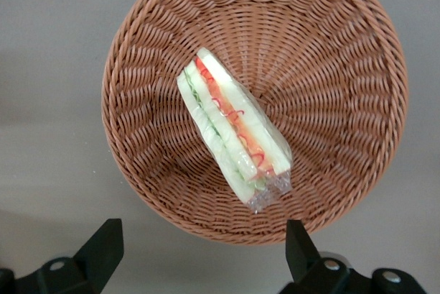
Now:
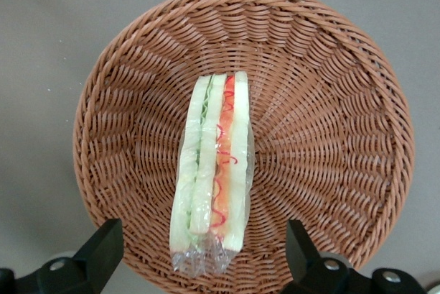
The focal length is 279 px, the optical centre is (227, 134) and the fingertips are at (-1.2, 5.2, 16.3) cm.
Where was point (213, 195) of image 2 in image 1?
[244, 146]
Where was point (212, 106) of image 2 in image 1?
[199, 89]
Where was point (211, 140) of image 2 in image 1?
[215, 112]
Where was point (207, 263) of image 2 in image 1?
[272, 193]
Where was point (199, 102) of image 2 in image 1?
[189, 95]
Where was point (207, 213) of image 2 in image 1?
[248, 160]
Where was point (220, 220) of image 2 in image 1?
[261, 158]
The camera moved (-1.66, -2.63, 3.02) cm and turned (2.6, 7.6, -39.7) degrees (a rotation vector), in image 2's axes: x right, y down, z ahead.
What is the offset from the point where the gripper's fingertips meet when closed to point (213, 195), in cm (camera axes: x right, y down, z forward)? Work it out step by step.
Same point in image 1: (244, 146)
Lens distortion: small
Corrected for the turn = (244, 146) rotated by (-2.6, -7.6, 39.7) degrees = (194, 154)
Disparity in y = 154 - 195 = -41 px
Pixels from centre = 154 - 134 = 20 px
Depth = (focal length * move down - pixels from centre * move ahead) / disparity = (279 * (-2.63) - 20 * 3.02) / (-41) = (-733.77 - 60.4) / (-41) = -794.17 / (-41) = 19.4 cm
Right of the camera = (x - centre x) * depth / focal length = (213 - 227) * 19.4 / 279 = -1.0 cm
Down from the camera = (y - centre y) * depth / focal length = (195 - 134) * 19.4 / 279 = 4.2 cm
From the fingertips = (right, down, depth) - fingertips = (-1.0, 4.2, 19.4) - (-1.2, 5.2, 16.3) = (0.2, -1.0, 3.1) cm
Between the fingers? no
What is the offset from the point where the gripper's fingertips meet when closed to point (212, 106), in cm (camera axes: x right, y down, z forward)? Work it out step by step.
Same point in image 1: (199, 89)
Lens distortion: small
Corrected for the turn = (199, 89) rotated by (-2.6, -7.6, 39.7) degrees = (196, 80)
Disparity in y = 80 - 106 = -26 px
Pixels from centre = 80 - 134 = -54 px
Depth = (focal length * move down - pixels from centre * move ahead) / disparity = (279 * (-2.63) - (-54) * 3.02) / (-26) = (-733.77 - (-163.08)) / (-26) = -570.69 / (-26) = 21.9 cm
Right of the camera = (x - centre x) * depth / focal length = (212 - 227) * 21.9 / 279 = -1.2 cm
Down from the camera = (y - centre y) * depth / focal length = (106 - 134) * 21.9 / 279 = -2.2 cm
From the fingertips = (right, down, depth) - fingertips = (-1.2, -2.2, 21.9) - (-1.2, 5.2, 16.3) = (0.0, -7.4, 5.6) cm
Between the fingers? no
